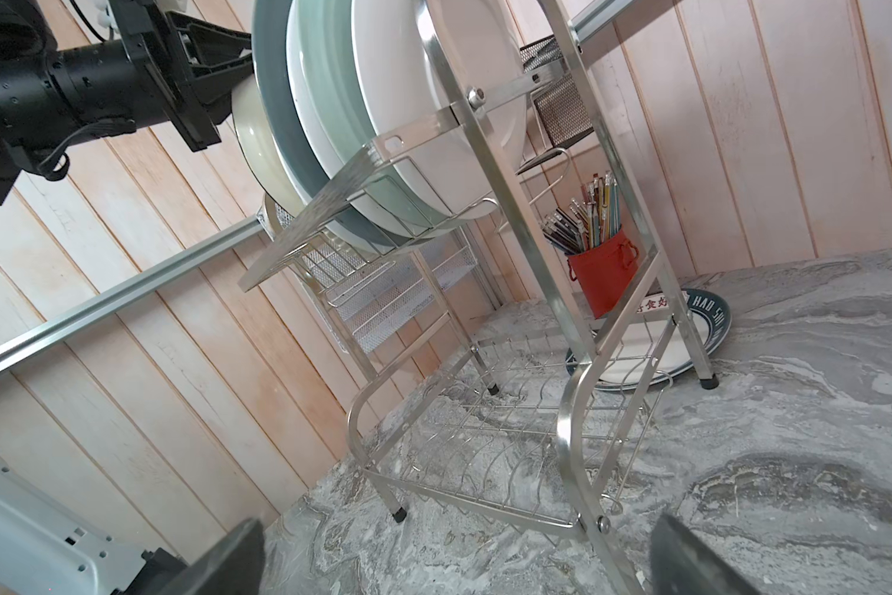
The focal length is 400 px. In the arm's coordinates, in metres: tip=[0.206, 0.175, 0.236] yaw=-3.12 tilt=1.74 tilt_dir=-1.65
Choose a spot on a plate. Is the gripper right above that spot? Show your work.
Plate: at (402, 92)
Going straight down, the gripper lands: below the image
Gap right in the image ≈ 0.041 m
Gap up in the image ≈ 0.178 m
Image right, in the arm's axes = (cos(yaw), sin(yaw)) = (cos(-3.12), sin(-3.12)) = (-1.000, -0.022)
Image up, in the arm's axes = (-sin(yaw), cos(yaw)) = (0.022, -1.000)
Move = gap right × image right + gap up × image up = 0.041 × (-1.000, -0.022) + 0.178 × (0.022, -1.000) = (-0.037, -0.179) m
New position = tip + move = (0.206, 0.175) + (-0.037, -0.179) = (0.169, -0.004) m
Length of the move = √((-0.037)² + (-0.179)²) = 0.183 m
Lined up (within 0.02 m)? 0.183 ≥ 0.02, so no
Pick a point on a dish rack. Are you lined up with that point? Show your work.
Dish rack: at (508, 441)
Going straight down, the gripper lands: below the image
Gap right in the image ≈ -0.042 m
Gap up in the image ≈ 0.372 m
Image right, in the arm's axes = (cos(yaw), sin(yaw)) = (cos(-3.12), sin(-3.12)) = (-1.000, -0.022)
Image up, in the arm's axes = (-sin(yaw), cos(yaw)) = (0.022, -1.000)
Move = gap right × image right + gap up × image up = -0.042 × (-1.000, -0.022) + 0.372 × (0.022, -1.000) = (0.050, -0.371) m
New position = tip + move = (0.206, 0.175) + (0.050, -0.371) = (0.256, -0.196) m
Length of the move = √(0.050² + (-0.371)²) = 0.374 m
Lined up (within 0.02 m)? 0.374 ≥ 0.02, so no
